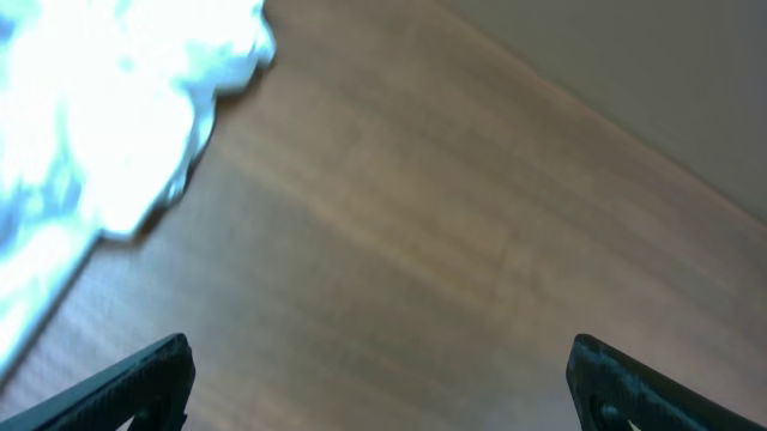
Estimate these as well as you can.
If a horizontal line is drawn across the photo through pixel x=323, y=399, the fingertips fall above it.
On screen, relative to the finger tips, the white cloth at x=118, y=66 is higher.
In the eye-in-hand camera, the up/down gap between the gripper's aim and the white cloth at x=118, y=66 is 2 inches up.
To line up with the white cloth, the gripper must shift left.
